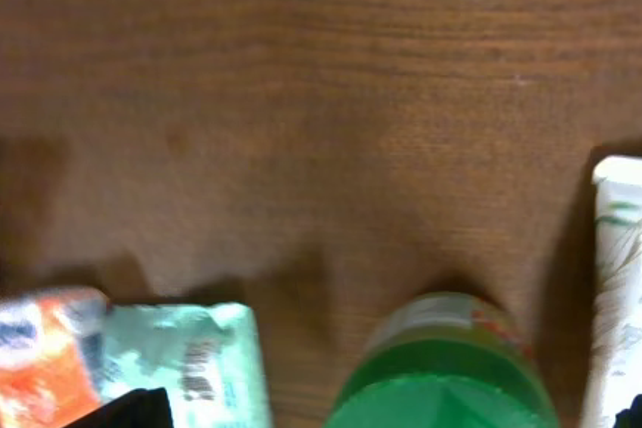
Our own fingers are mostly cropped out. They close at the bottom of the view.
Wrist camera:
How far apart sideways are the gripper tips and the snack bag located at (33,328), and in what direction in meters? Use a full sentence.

Centering the tool tip on the snack bag located at (33,328) calls for a sideways translation of 0.149 meters left.

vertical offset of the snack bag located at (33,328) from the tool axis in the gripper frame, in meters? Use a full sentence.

For the arm to point straight at the snack bag located at (33,328), its up/down shift in the gripper frame is 0.044 meters down.

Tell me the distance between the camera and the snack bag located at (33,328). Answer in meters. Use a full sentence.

The snack bag located at (33,328) appears at a camera distance of 0.200 meters.

